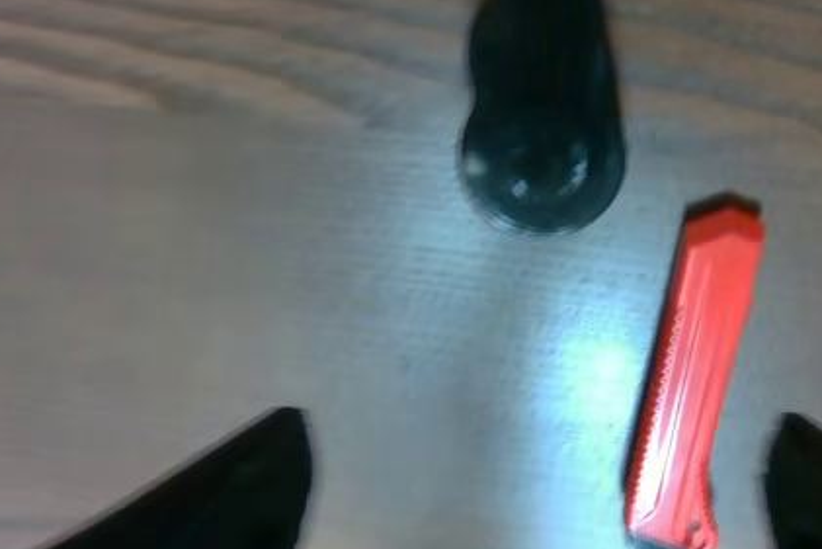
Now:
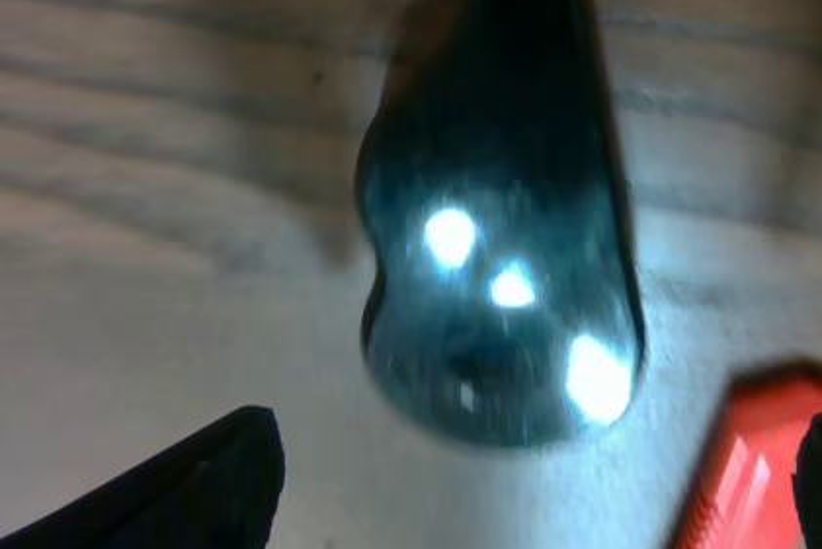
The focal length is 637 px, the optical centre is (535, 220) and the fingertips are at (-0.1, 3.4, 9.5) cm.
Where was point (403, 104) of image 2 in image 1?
[489, 6]
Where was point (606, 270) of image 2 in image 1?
[603, 102]
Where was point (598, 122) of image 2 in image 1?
[598, 22]
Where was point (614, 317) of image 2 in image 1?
[608, 139]
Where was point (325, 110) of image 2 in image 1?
[445, 17]
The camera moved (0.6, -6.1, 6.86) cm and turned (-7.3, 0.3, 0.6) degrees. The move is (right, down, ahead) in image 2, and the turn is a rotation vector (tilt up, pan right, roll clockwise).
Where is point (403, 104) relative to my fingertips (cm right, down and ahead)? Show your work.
Same point in image 1: (489, 6)
Lens distortion: small
With the camera's turn undone = (489, 6) rotated by (7.3, -0.3, -0.6) degrees = (480, -88)
Shift in y = -88 - 104 = -192 px
Pixels from centre = -88 - 220 = -308 px
Depth = (focal length * move down - pixels from centre * move ahead) / shift = (637 * (-6.1) - (-308) * 6.86) / (-192) = (-3885.7 - (-2112.88)) / (-192) = -1772.82 / (-192) = 9.2 cm
Right of the camera = (x - centre x) * depth / focal length = (403 - 535) * 9.2 / 637 = -1.9 cm
Down from the camera = (y - centre y) * depth / focal length = (104 - 220) * 9.2 / 637 = -1.7 cm
From the fingertips = (right, down, depth) - fingertips = (-1.9, -1.7, 9.2) - (-0.1, 3.4, 9.5) = (-1.8, -5.1, -0.3) cm
Between the fingers? no
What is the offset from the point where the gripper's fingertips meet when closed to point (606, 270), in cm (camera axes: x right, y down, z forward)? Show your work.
Same point in image 1: (603, 102)
Lens distortion: small
With the camera's turn undone = (603, 102) rotated by (7.3, -0.3, -0.6) degrees = (600, 15)
Shift in y = 15 - 270 = -255 px
Pixels from centre = 15 - 220 = -205 px
Depth = (focal length * move down - pixels from centre * move ahead) / shift = (637 * (-6.1) - (-205) * 6.86) / (-255) = (-3885.7 - (-1406.3)) / (-255) = -2479.4 / (-255) = 9.7 cm
Right of the camera = (x - centre x) * depth / focal length = (606 - 535) * 9.7 / 637 = 1.1 cm
Down from the camera = (y - centre y) * depth / focal length = (270 - 220) * 9.7 / 637 = 0.8 cm
From the fingertips = (right, down, depth) - fingertips = (1.1, 0.8, 9.7) - (-0.1, 3.4, 9.5) = (1.2, -2.6, 0.2) cm
Between the fingers? no
